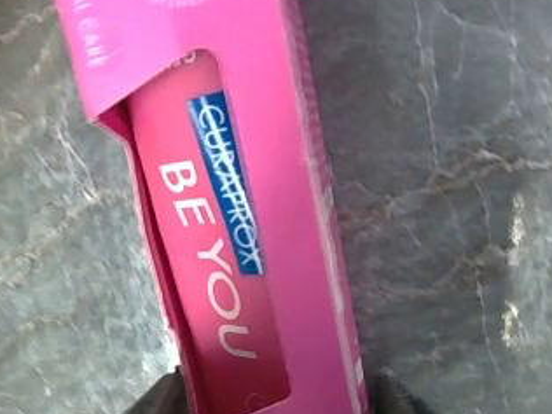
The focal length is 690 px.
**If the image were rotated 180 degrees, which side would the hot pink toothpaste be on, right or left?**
right

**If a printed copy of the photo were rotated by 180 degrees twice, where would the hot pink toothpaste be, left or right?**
left

